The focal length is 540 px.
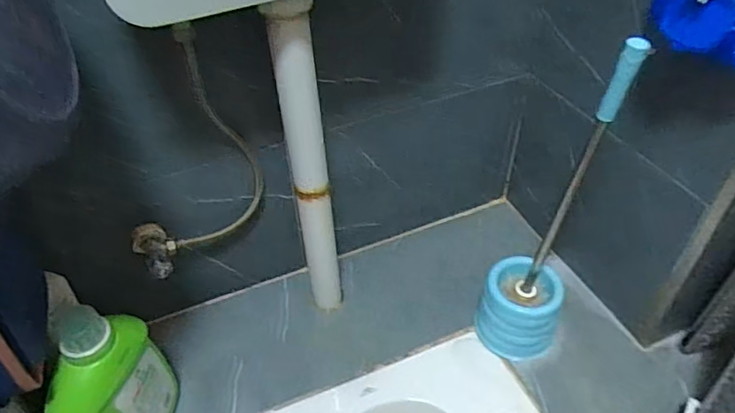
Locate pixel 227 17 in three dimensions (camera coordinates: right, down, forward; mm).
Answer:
(-160, -216, 607)

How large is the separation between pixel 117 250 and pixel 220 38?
0.360 m

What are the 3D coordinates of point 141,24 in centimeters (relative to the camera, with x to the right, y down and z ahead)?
(-21.7, -17.5, 50.8)

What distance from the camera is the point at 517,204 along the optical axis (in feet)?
3.524

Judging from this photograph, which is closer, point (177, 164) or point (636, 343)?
point (177, 164)

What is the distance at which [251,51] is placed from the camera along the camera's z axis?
0.654 meters

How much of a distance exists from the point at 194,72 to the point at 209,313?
46.8 cm

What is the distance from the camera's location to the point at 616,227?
82.9cm

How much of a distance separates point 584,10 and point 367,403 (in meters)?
0.647

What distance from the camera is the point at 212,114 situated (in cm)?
66.4

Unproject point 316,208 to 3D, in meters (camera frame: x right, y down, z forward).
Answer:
(-0.074, 0.002, 0.783)

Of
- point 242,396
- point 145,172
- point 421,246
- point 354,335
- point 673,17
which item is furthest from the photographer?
point 421,246

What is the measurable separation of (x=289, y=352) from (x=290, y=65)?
0.488 meters

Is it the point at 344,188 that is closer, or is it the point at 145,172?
the point at 145,172

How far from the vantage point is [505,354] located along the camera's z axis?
0.849 m

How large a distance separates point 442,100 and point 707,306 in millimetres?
471

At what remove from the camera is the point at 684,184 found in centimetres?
70.8

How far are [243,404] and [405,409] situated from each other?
0.802 feet

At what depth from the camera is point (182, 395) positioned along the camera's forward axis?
811 millimetres

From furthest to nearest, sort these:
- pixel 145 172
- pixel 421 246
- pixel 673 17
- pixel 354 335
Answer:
pixel 421 246, pixel 354 335, pixel 145 172, pixel 673 17

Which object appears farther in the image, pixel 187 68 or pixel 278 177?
pixel 278 177

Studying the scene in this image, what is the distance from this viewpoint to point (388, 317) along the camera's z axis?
36.68 inches

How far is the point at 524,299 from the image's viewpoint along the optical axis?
2.722 feet
